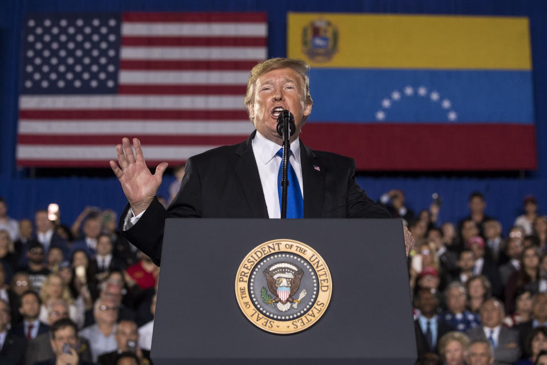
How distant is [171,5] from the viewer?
21.3 m

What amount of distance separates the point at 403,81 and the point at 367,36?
2.78 feet

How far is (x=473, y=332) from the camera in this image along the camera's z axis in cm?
1075

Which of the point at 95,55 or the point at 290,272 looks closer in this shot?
the point at 290,272

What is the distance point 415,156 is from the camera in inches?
809

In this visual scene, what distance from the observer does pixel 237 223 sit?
2.75 metres

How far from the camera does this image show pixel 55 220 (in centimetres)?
1736

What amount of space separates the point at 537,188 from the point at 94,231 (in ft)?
26.4

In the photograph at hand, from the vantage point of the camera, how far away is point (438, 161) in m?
20.5

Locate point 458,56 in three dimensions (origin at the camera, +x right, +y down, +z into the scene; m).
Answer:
(2.74, -1.86, 20.77)

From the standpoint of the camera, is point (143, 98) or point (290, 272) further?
point (143, 98)

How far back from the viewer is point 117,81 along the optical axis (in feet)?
66.8

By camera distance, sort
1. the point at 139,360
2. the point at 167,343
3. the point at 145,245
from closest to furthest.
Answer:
the point at 167,343 → the point at 145,245 → the point at 139,360

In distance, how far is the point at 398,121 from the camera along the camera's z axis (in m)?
20.6

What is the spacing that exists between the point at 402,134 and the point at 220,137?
2756 millimetres

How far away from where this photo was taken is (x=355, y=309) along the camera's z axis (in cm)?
268

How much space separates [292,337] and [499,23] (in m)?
18.5

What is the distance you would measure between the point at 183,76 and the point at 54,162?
7.30 feet

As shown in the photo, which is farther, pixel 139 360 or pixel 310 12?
pixel 310 12

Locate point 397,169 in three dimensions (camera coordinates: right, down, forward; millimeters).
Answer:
(1816, -187, 20516)

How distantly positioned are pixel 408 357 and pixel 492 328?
27.4 feet

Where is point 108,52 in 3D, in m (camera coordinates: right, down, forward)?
(-2.41, -1.90, 20.52)

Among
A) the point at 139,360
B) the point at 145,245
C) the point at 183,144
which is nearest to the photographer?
the point at 145,245
